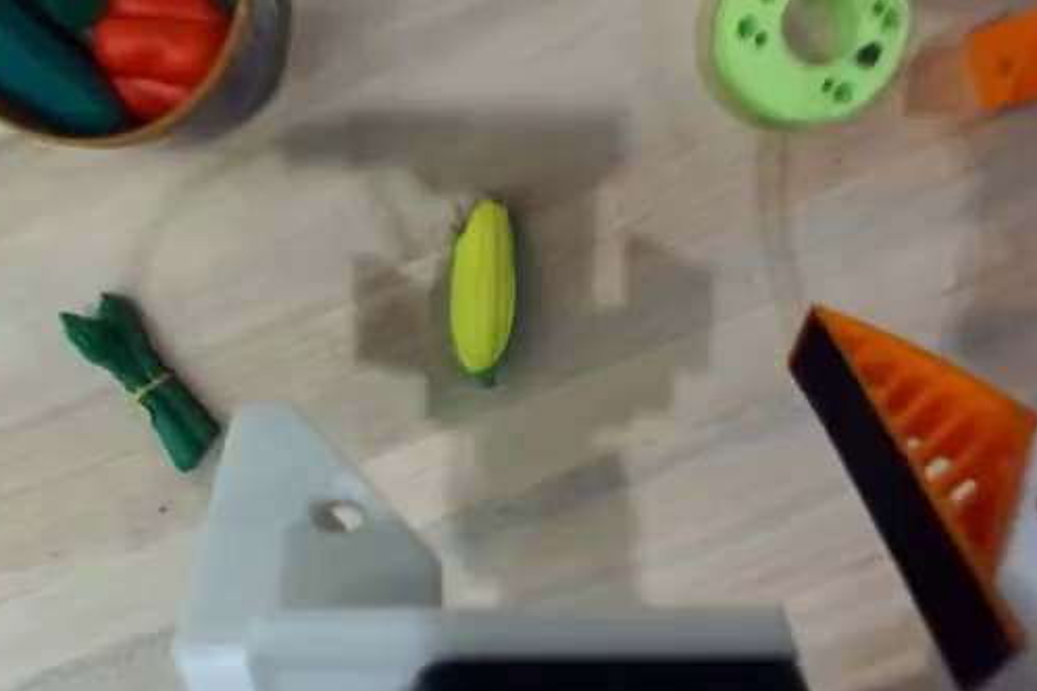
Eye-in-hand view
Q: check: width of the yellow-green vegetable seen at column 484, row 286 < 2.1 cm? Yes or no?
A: no
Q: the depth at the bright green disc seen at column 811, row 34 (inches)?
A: 15.9 in
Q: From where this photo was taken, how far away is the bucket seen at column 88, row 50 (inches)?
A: 13.4 in
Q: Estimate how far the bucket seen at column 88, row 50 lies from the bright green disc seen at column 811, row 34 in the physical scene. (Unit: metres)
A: 0.363 m
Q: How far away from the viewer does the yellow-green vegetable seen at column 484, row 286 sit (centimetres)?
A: 37.3 cm
